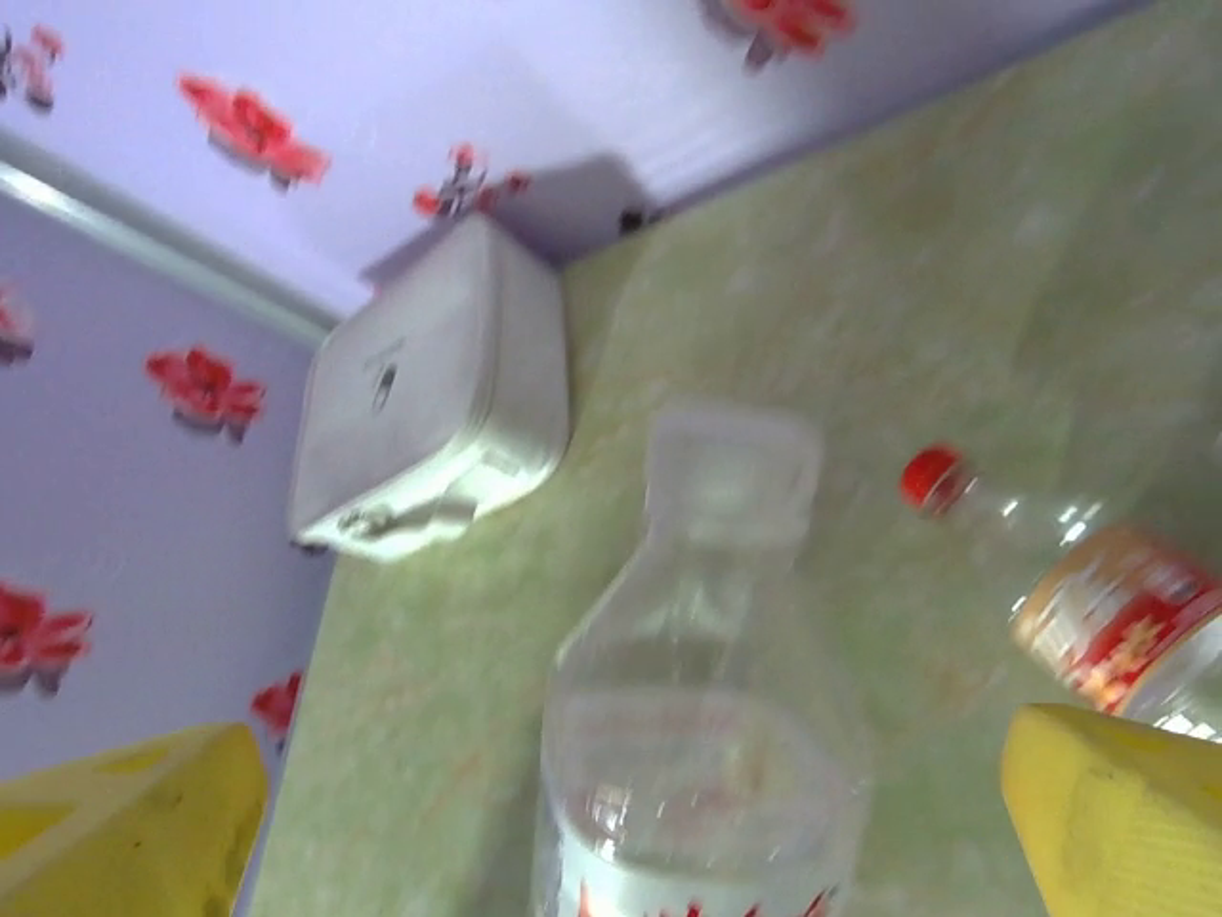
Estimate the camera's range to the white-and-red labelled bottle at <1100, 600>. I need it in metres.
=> 0.259m, roughly.
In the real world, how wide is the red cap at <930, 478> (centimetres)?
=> Around 2.4cm, I'd say.
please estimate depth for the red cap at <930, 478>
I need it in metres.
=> About 0.335m from the camera.
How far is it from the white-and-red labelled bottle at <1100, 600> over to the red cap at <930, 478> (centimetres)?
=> 9.1cm
